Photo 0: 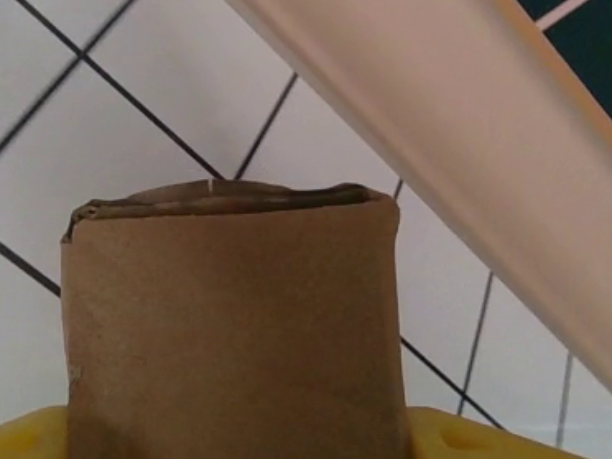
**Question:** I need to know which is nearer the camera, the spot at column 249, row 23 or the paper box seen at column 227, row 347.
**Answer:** The paper box seen at column 227, row 347

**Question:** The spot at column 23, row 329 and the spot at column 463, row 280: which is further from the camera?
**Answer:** The spot at column 463, row 280

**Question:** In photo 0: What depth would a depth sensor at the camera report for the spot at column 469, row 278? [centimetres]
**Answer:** Approx. 45.4 cm

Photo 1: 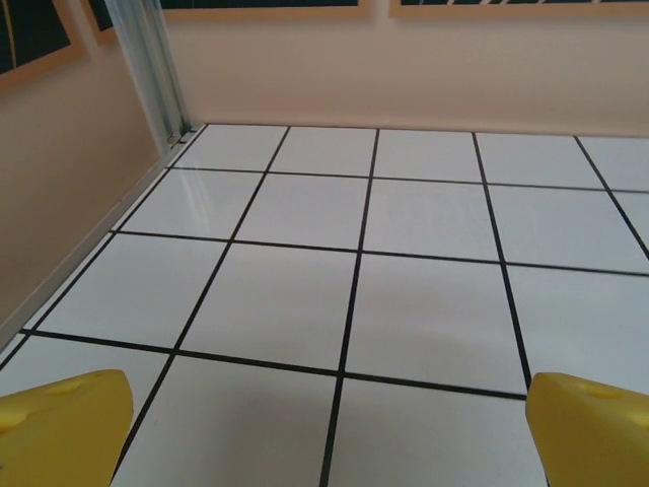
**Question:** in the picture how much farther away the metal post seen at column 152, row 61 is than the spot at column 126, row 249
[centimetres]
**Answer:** Approx. 13.8 cm

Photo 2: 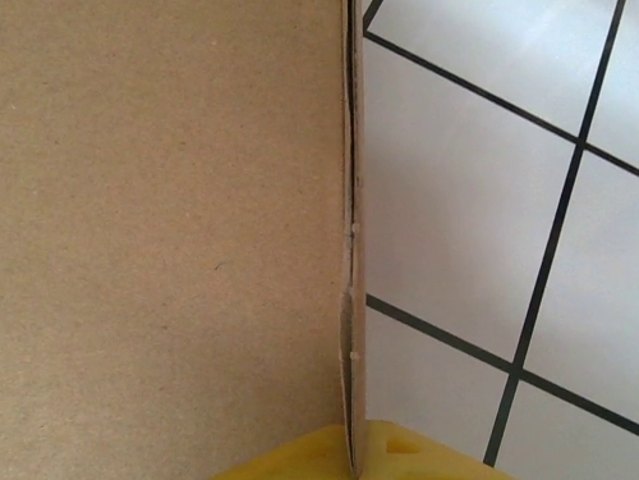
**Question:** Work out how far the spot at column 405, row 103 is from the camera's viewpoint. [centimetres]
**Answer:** Approx. 19.4 cm

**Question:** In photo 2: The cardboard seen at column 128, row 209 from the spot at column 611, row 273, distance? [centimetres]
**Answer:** Approx. 16.6 cm

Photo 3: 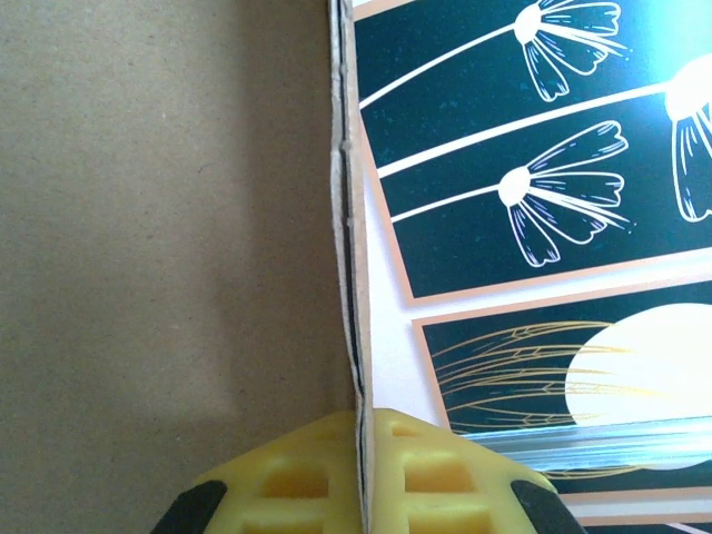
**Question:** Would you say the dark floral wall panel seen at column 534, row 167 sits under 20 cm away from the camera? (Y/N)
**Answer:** N

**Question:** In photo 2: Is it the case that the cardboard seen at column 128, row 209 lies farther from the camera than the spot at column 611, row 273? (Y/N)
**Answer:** N

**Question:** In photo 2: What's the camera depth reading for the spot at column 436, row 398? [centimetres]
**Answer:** Approx. 15.5 cm

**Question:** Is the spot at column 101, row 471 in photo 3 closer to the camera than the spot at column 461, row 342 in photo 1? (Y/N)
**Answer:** Y

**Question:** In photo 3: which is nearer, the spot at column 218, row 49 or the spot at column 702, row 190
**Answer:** The spot at column 218, row 49

